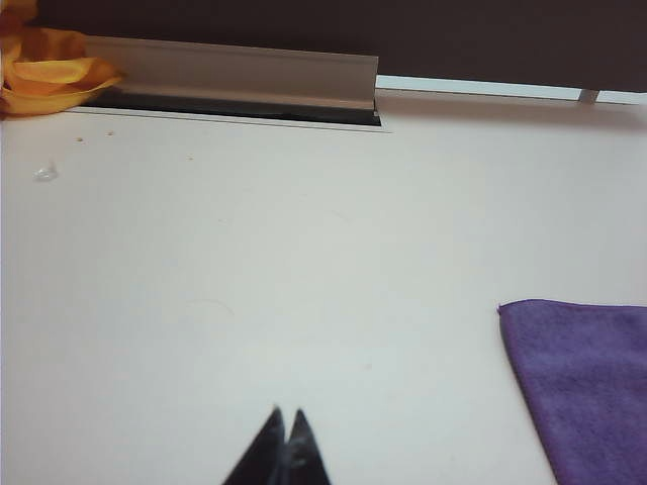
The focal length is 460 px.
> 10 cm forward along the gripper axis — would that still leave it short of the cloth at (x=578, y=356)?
yes
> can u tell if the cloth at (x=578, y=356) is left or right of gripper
It's right for the cloth at (x=578, y=356).
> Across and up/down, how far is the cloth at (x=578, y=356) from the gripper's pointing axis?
Move 15.4 cm to the right and 11.2 cm down.
